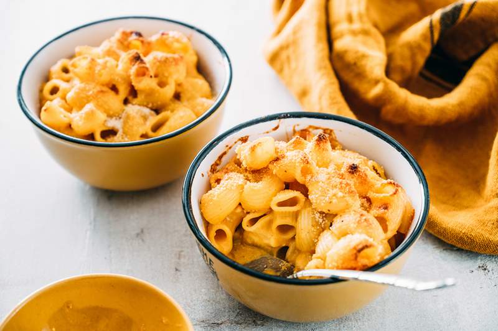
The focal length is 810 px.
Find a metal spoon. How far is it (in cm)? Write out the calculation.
Location: (355, 275)
Edges: (244, 264), (454, 283)
Span in pixels = √((454 − 244)² + (283 − 264)²) = 211 px
Physical span ≈ 10.1 cm
Depth = focal length × physical span ÷ span in pixels = 810 × 10.1 ÷ 211 = 38.8 cm
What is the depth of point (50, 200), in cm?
53.7
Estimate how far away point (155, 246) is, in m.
0.50
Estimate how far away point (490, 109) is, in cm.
55.7
